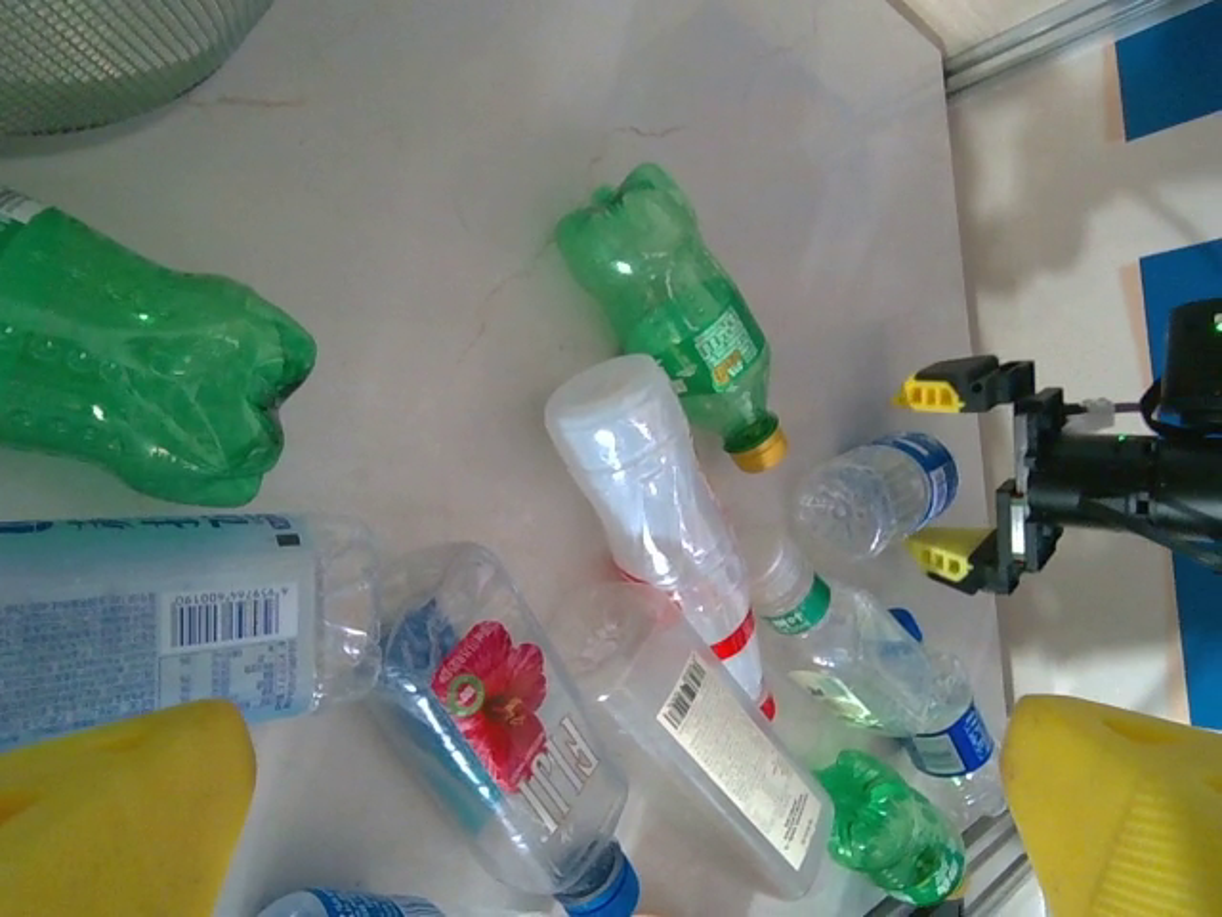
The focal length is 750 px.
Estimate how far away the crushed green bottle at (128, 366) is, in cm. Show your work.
Real span ≈ 5.1 cm
Edge pixels: (92, 463), (165, 268)
Apparent span = √((165 − 92)² + (463 − 268)²) = 208 px
Distance from the camera = focal length × real span / apparent span = 750 × 5.1 / 208 = 18.4 cm
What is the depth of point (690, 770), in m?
0.303
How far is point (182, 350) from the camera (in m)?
0.180
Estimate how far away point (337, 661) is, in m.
0.209
